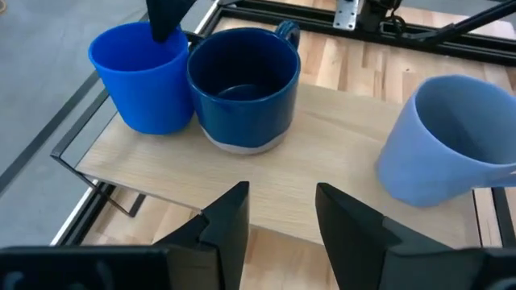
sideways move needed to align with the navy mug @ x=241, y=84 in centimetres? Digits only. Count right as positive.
-3.4
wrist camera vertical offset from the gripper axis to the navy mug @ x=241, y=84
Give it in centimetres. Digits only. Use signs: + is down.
-1.7
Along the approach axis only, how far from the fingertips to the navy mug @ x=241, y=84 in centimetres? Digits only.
23.6
